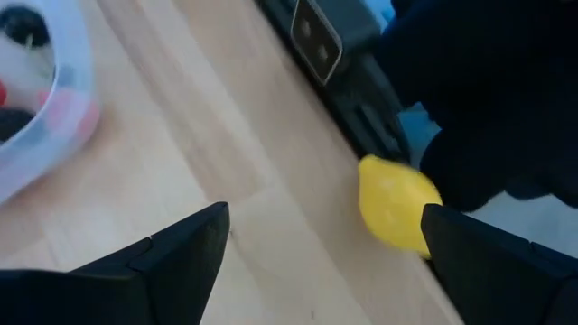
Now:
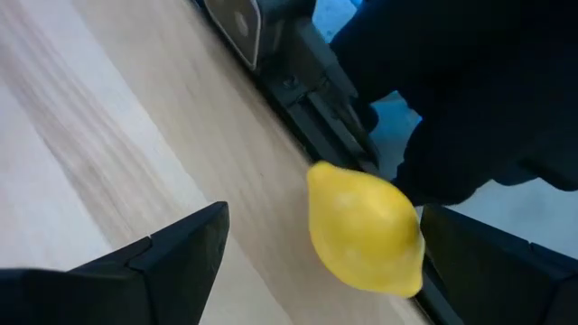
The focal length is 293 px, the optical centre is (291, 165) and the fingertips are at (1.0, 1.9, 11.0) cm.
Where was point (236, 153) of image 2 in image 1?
[304, 145]
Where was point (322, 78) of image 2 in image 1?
[378, 95]
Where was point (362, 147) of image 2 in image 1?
[399, 147]
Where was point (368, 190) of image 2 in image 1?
[407, 176]
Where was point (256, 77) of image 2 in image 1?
[322, 90]
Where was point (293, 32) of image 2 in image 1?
[358, 62]
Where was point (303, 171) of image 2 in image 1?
[353, 163]
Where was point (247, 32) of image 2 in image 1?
[326, 59]
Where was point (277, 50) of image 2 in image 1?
[343, 73]
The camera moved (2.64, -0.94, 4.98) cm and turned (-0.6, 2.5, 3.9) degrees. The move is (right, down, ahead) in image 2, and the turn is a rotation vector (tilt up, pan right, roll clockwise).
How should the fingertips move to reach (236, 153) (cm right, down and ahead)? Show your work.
Match in image 1: (304, 145)
Lens distortion: small
Corrected for the turn = (304, 145) rotated by (0.6, -2.5, -3.9) degrees = (290, 142)
Shift in x = 290 - 236 = 54 px
Pixels from centre = 290 - 291 = -1 px
Depth = (focal length * move right - pixels from centre * move ahead) / shift = (293 * 2.64 - (-1) * 4.98) / 54 = (773.52 - (-4.98)) / 54 = 778.5 / 54 = 14.4 cm
Right of the camera = (x - centre x) * depth / focal length = (236 - 291) * 14.4 / 293 = -2.7 cm
Down from the camera = (y - centre y) * depth / focal length = (153 - 165) * 14.4 / 293 = -0.6 cm
Offset = (right, down, depth) - fingertips = (-2.7, -0.6, 14.4) - (1.0, 1.9, 11.0) = (-3.7, -2.5, 3.4) cm
Would the fingertips close on that exact spot? no
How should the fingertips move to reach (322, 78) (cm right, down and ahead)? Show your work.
Match in image 1: (378, 95)
Lens distortion: small
Corrected for the turn = (378, 95) rotated by (0.6, -2.5, -3.9) degrees = (359, 87)
Shift in x = 359 - 322 = 37 px
Pixels from centre = 359 - 291 = 68 px
Depth = (focal length * move right - pixels from centre * move ahead) / shift = (293 * 2.64 - 68 * 4.98) / 37 = (773.52 - 338.64) / 37 = 434.88 / 37 = 11.8 cm
Right of the camera = (x - centre x) * depth / focal length = (322 - 291) * 11.8 / 293 = 1.2 cm
Down from the camera = (y - centre y) * depth / focal length = (78 - 165) * 11.8 / 293 = -3.5 cm
Offset = (right, down, depth) - fingertips = (1.2, -3.5, 11.8) - (1.0, 1.9, 11.0) = (0.2, -5.4, 0.8) cm
Would the fingertips close on that exact spot? no
